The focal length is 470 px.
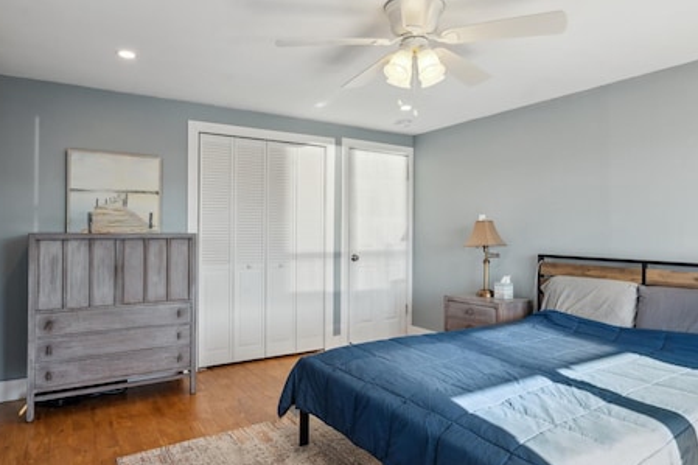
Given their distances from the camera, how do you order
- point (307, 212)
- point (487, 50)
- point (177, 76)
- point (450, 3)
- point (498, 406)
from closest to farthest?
point (498, 406) → point (450, 3) → point (487, 50) → point (177, 76) → point (307, 212)

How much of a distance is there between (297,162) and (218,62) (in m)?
1.69

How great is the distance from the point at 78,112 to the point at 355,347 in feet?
9.53

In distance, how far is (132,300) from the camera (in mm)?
3494

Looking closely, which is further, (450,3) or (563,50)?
(563,50)

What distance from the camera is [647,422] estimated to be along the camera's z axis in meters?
1.72

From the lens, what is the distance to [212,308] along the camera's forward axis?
4.32 meters

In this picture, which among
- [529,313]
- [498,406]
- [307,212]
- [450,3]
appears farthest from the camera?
[307,212]

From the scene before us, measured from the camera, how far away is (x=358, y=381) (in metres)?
2.28

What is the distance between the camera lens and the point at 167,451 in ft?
8.90

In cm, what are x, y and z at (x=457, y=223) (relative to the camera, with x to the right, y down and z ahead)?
(115, -10, 495)

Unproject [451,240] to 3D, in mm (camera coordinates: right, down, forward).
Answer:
(1104, 85, 5030)

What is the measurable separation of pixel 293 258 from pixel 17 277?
2.28 meters

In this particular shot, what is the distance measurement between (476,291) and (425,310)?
2.84ft

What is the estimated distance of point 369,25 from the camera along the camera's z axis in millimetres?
2560

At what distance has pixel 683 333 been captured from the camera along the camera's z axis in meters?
2.82

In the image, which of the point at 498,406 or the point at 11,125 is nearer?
the point at 498,406

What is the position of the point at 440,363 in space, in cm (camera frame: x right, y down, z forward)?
(48, 68, 244)

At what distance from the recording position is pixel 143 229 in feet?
12.9

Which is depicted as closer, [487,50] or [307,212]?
[487,50]

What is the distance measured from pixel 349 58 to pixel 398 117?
165 cm

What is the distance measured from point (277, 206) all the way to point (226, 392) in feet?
5.95

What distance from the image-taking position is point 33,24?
2.61 metres
